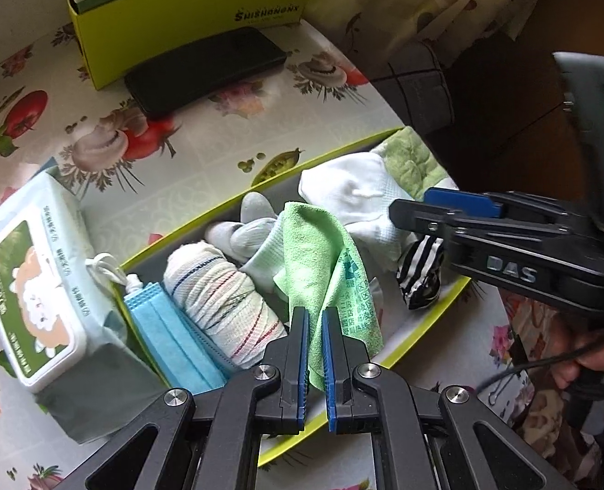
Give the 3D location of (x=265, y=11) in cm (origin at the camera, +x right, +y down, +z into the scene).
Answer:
(-4.6, -27.7, 25.1)

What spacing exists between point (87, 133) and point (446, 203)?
0.309 m

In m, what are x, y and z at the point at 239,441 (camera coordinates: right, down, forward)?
(-0.015, 0.046, 0.054)

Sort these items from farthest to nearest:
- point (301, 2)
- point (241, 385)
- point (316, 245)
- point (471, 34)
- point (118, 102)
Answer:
point (471, 34), point (301, 2), point (118, 102), point (316, 245), point (241, 385)

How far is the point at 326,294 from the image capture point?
13.3 centimetres

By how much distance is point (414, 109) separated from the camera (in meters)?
0.554

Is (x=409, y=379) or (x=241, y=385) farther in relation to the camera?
(x=409, y=379)

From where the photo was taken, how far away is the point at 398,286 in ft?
0.721

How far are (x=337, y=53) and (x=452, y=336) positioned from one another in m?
0.351

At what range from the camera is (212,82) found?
22.9 cm

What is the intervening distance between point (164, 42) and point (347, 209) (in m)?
0.252

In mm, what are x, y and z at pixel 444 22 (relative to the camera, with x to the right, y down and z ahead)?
(358, -571, 489)

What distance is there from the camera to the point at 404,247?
0.203 metres

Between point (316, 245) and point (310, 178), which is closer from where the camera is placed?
point (316, 245)

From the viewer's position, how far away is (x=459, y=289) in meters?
0.218

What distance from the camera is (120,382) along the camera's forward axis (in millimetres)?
125

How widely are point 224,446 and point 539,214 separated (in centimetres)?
19.4

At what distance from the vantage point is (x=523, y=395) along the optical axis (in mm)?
259

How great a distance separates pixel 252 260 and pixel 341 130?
170 mm

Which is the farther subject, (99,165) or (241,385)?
(99,165)

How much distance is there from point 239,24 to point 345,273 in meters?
0.307

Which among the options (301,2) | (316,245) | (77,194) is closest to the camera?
(316,245)

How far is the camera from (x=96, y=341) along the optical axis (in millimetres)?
111
